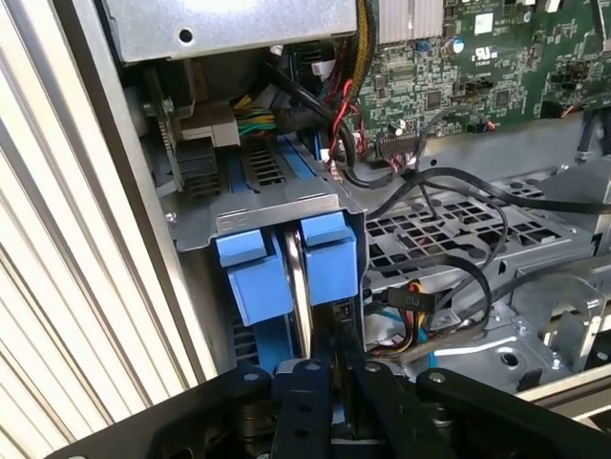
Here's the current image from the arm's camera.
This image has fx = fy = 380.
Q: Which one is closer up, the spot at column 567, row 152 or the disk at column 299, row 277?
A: The disk at column 299, row 277.
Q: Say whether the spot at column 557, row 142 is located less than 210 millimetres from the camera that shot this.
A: No
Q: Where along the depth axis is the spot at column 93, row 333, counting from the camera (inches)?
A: That's 13 inches.
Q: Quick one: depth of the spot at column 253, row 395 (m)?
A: Roughly 0.10 metres.
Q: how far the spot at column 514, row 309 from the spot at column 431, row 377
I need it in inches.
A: Best guess: 8 inches.
